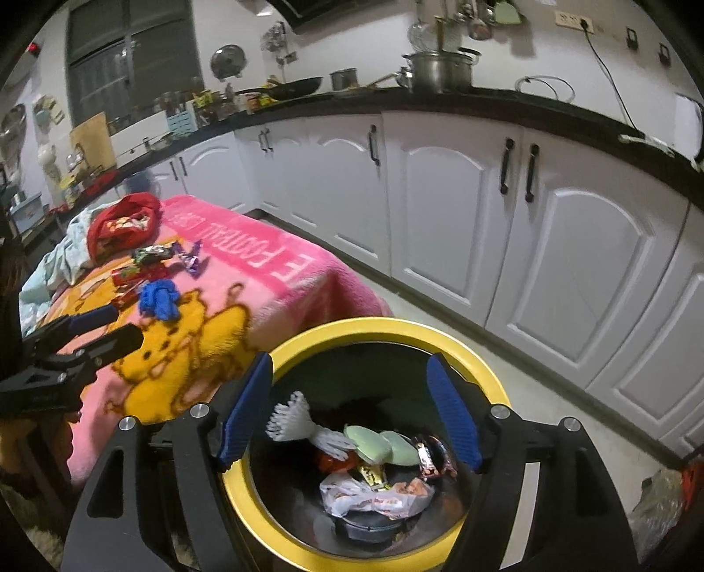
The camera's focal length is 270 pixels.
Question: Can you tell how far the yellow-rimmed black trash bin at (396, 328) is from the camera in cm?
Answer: 29.3

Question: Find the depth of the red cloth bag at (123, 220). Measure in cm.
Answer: 42.4

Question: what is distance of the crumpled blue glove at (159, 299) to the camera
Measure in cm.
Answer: 26.7

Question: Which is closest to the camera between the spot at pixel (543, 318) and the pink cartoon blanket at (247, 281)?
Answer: pink cartoon blanket at (247, 281)

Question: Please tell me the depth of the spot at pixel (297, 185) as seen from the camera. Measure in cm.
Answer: 117.2

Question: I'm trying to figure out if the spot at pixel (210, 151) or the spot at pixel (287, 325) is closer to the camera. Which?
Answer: spot at pixel (287, 325)

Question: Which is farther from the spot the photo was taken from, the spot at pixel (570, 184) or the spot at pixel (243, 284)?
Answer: spot at pixel (570, 184)

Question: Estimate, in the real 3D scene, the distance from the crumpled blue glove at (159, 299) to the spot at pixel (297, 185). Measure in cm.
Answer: 103.0

